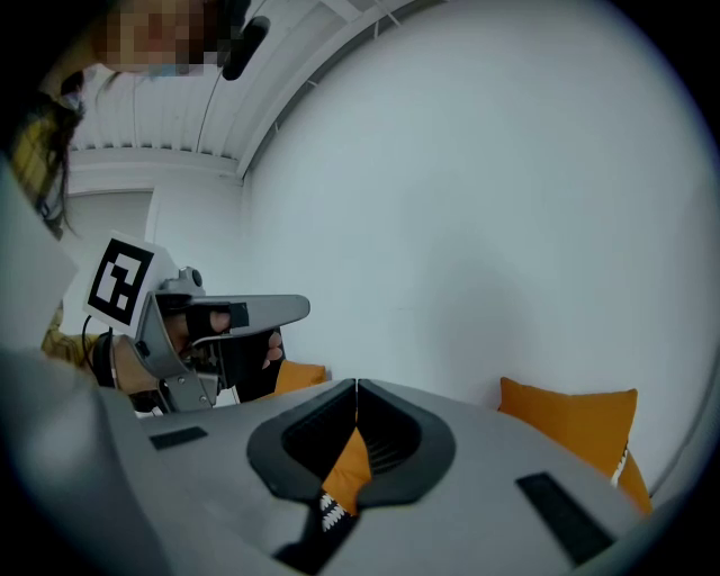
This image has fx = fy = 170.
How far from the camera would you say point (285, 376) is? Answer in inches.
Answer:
around 31.6 in
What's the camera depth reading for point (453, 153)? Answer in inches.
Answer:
around 14.8 in
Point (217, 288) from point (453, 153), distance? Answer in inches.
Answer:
around 74.4 in
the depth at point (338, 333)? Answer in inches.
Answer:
around 28.2 in
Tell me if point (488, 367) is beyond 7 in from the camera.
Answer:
yes
